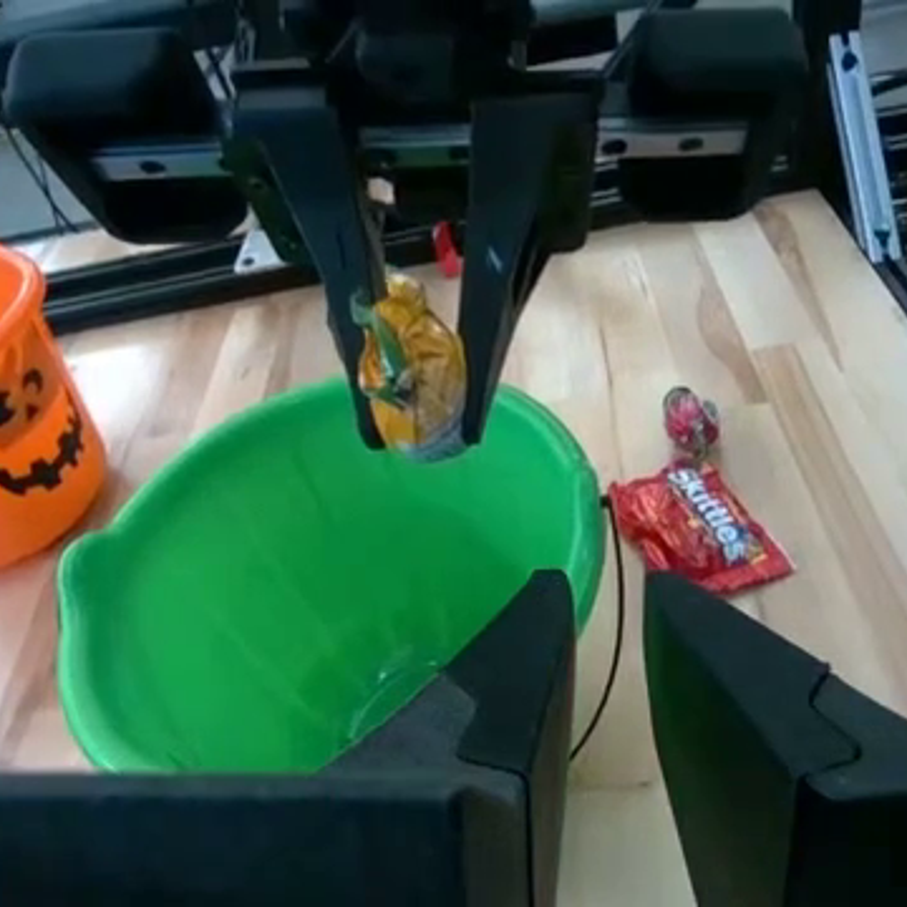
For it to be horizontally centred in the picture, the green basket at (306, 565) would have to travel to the right.
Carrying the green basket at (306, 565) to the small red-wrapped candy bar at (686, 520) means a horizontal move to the right in the frame.
